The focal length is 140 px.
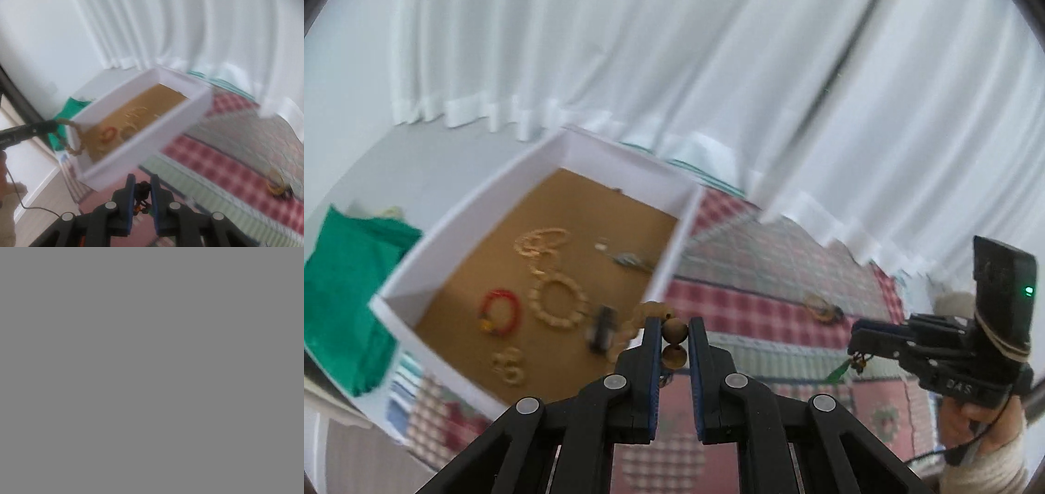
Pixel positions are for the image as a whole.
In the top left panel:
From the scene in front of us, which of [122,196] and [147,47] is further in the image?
[147,47]

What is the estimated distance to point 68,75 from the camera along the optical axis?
2.913 feet

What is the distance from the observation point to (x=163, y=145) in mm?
423

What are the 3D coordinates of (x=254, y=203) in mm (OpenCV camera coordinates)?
(258, 182, 236)

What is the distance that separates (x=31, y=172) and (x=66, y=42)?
1.261 meters

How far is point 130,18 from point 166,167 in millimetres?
698

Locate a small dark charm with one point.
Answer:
[142,186]

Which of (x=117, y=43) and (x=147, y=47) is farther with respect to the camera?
(x=117, y=43)

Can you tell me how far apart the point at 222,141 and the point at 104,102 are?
0.463 meters

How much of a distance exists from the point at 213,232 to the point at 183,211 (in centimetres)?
2.1

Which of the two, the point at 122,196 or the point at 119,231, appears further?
the point at 122,196

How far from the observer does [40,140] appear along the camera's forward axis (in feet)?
2.340

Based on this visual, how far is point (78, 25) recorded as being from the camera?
0.763 m

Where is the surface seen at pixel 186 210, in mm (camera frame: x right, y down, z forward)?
(20, 47, 65)

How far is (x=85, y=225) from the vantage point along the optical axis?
54 millimetres

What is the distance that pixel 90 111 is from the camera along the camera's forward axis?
1.772 feet

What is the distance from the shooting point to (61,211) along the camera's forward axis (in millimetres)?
928

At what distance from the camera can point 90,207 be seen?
12.92 inches
